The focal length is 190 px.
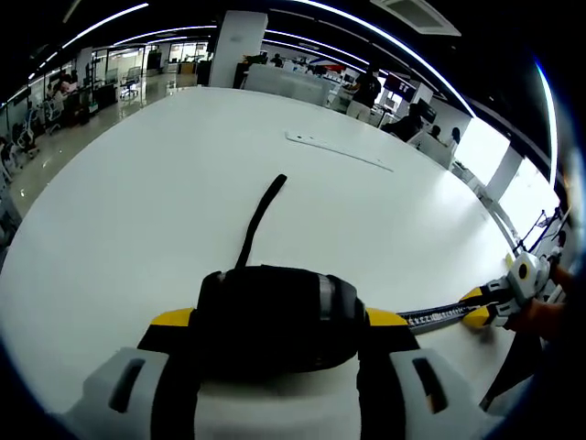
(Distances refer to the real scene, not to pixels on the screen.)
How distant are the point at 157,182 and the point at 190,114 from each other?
0.998 feet

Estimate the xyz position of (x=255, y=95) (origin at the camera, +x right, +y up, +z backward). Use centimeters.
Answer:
(-13.7, 55.1, -69.0)

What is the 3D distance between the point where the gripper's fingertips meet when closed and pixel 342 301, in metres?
0.055

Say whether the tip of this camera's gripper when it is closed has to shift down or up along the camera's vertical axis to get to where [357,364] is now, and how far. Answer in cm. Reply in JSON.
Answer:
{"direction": "down", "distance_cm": 5.7}

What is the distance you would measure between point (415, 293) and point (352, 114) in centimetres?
285.8

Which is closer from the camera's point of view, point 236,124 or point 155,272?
point 155,272

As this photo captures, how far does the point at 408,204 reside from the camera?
340 mm

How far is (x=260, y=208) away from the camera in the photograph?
21.2cm

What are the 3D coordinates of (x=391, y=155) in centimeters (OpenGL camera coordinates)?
(36.4, 23.9, -57.1)

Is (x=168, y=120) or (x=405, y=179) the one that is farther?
(x=405, y=179)

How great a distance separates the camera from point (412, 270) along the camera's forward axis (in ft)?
0.695

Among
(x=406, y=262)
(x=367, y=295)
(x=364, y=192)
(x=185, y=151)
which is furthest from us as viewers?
(x=364, y=192)

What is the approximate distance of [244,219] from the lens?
0.651ft

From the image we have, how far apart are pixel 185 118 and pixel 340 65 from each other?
238.96 inches

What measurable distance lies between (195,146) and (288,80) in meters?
0.819

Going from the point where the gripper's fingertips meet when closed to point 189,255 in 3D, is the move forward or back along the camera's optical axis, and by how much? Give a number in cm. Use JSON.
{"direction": "forward", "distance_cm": 3.7}

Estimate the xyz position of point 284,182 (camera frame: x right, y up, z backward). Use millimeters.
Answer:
(-3, 56, -256)

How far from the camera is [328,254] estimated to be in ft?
0.642

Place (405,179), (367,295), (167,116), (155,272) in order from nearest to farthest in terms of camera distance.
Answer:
(155,272) < (367,295) < (167,116) < (405,179)

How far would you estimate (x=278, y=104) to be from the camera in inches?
25.51

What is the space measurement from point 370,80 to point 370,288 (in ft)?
9.742

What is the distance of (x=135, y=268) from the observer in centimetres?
12.5

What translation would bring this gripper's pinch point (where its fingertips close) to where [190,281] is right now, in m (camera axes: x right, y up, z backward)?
(-0.081, 0.012, -0.022)

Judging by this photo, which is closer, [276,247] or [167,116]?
[276,247]

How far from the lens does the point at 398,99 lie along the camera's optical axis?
2.551 m

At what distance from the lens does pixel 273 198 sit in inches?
9.18

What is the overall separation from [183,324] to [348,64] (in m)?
6.560
